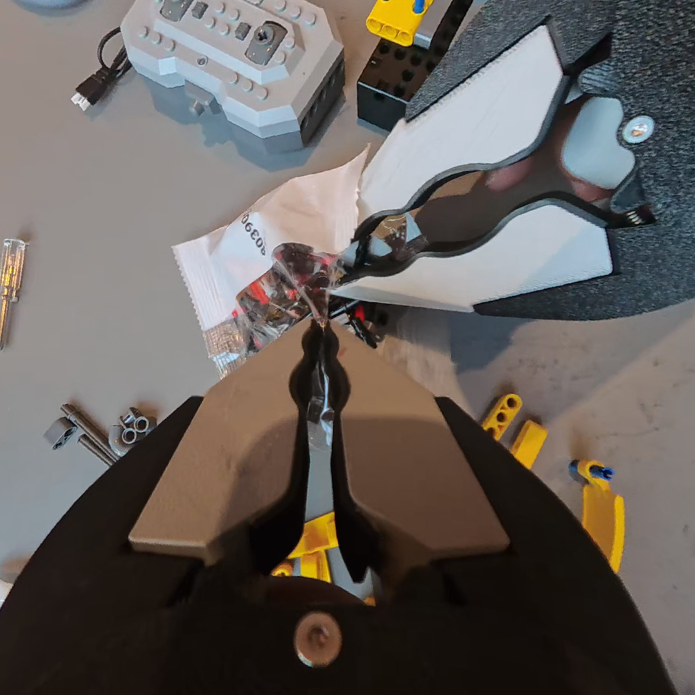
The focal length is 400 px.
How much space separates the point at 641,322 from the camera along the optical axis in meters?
0.193

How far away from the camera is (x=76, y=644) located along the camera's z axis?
4.9cm

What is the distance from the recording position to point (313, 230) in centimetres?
15.5

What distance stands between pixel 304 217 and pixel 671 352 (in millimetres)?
174

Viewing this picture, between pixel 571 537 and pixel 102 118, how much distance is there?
0.926 feet

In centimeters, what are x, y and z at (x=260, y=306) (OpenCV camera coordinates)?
(-3.7, -1.7, 16.6)

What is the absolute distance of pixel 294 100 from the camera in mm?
180

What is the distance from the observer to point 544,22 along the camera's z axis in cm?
10.5

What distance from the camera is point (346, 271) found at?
159mm

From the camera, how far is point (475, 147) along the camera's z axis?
12.2cm

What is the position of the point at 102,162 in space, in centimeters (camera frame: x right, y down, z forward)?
(-13.7, -10.2, 21.6)

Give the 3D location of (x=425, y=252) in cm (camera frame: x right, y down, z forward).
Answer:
(2.6, -3.3, 14.3)

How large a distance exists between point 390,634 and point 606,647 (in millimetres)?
29

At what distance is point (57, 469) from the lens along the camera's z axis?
7.59 inches

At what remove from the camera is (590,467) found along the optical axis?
17.2cm

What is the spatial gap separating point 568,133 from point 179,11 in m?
0.179
